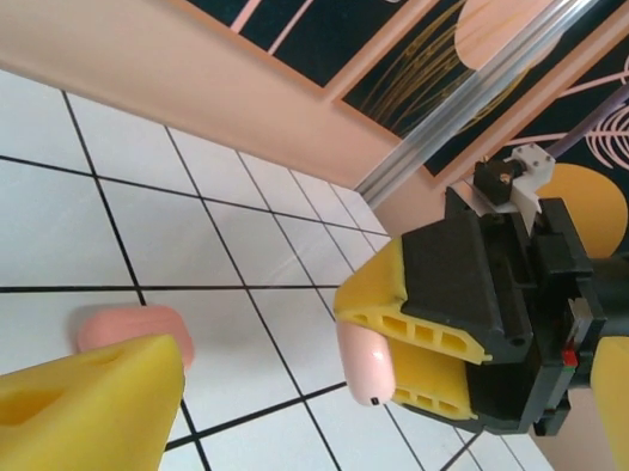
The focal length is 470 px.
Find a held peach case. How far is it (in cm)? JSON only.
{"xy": [365, 358], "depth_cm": 19.0}
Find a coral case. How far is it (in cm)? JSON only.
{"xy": [120, 328], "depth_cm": 24.8}
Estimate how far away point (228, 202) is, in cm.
46.4
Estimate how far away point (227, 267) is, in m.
0.390
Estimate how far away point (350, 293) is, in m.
0.196
